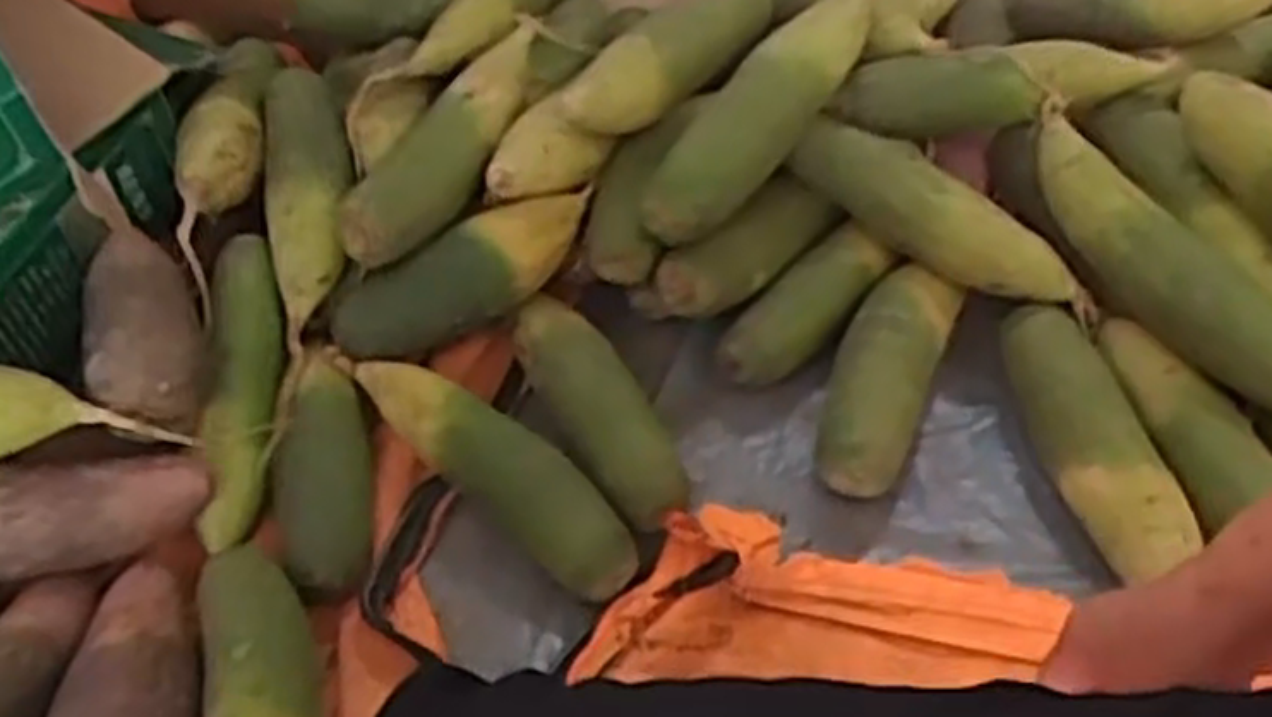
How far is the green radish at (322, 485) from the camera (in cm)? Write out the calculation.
Endpoints: (317, 347), (316, 594)
Actual size ≈ 14.5 cm
Size in pixels = sqrt((317 - 316)^2 + (594 - 347)^2) = 247 px
Focal length ≈ 1340 px
Distance from the camera = focal length * actual size / size in pixels = 1340 * 14.5 / 247 = 78.7 cm
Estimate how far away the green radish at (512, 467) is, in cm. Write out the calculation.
Endpoints: (368, 361), (622, 589)
Actual size ≈ 20.1 cm
Size in pixels = sqrt((622 - 368)^2 + (589 - 361)^2) = 341 px
Distance from the camera = focal length * actual size / size in pixels = 1340 * 20.1 / 341 = 79.0 cm
